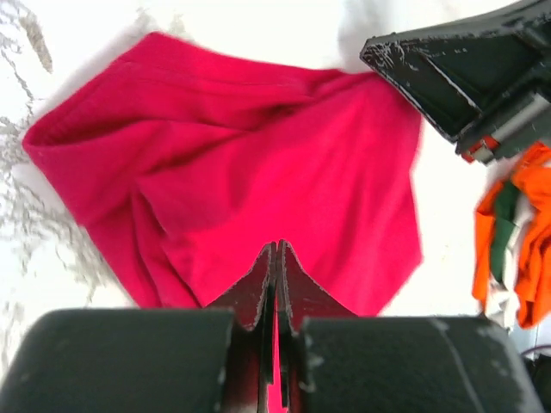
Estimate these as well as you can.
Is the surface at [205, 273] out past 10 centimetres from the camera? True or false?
True.

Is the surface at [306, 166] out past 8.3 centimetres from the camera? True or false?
True.

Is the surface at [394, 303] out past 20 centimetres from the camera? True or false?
True.

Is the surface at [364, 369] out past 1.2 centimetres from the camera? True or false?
True.

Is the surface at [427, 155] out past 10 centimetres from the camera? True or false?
True.

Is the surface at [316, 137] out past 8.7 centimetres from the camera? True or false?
True.

